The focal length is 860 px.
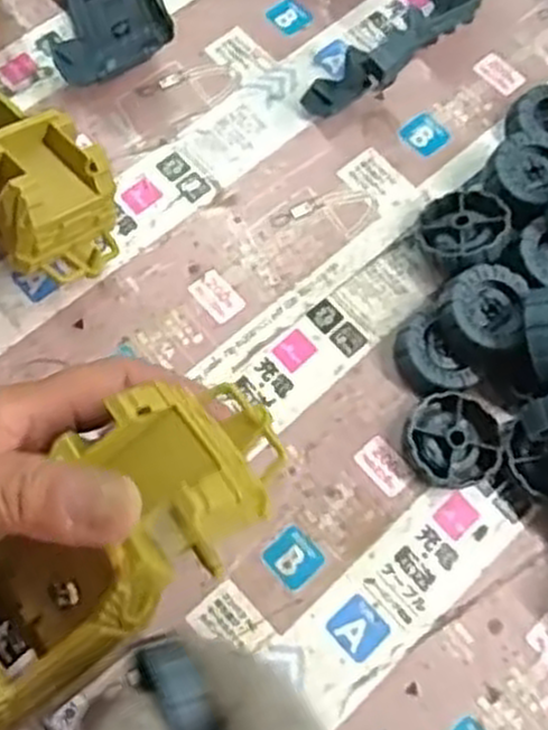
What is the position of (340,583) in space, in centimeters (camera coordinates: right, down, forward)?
(2.5, 8.7, 36.0)

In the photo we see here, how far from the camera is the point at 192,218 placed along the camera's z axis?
0.400m

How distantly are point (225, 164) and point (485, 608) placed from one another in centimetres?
22.6

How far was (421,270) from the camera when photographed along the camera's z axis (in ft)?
1.337

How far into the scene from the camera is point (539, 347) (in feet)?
1.184

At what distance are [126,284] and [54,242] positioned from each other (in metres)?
0.049

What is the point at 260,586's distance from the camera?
0.354 m

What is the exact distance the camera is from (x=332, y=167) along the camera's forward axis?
0.419 meters

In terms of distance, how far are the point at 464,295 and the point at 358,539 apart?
0.368 ft

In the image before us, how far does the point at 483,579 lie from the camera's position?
1.217 feet

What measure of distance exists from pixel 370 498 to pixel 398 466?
0.019 m

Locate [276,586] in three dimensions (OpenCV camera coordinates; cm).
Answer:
(-0.1, 8.8, 35.5)

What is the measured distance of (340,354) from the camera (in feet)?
1.276

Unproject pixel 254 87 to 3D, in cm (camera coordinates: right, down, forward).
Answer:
(-1.0, -14.0, 42.9)

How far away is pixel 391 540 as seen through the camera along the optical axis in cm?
36.9

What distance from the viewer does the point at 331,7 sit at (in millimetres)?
454

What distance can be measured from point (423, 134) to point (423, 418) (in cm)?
14.5

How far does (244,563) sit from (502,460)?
0.115 meters
